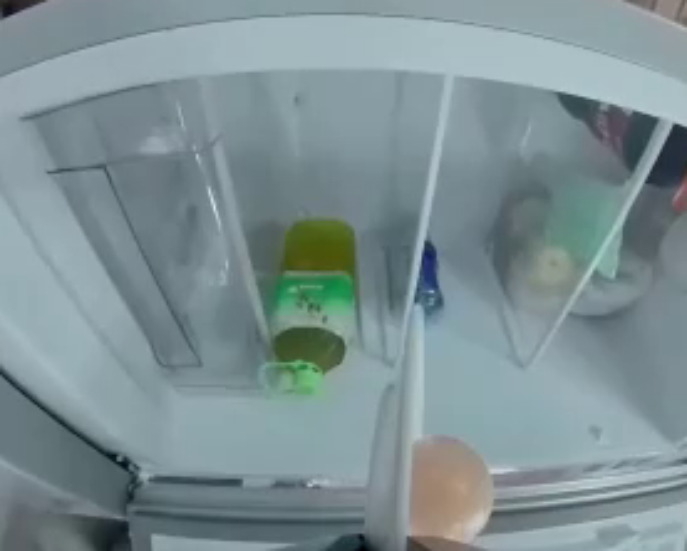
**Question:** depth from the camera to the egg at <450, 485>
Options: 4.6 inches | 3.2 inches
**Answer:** 4.6 inches

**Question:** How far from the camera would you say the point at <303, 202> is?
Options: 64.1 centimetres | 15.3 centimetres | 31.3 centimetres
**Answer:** 64.1 centimetres

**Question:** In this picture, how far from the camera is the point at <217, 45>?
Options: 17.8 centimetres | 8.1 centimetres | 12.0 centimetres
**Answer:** 12.0 centimetres

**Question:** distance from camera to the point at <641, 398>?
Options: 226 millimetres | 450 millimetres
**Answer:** 450 millimetres

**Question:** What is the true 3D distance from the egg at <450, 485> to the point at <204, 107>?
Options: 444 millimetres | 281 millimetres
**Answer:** 281 millimetres

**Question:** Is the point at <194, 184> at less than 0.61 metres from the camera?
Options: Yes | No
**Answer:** Yes

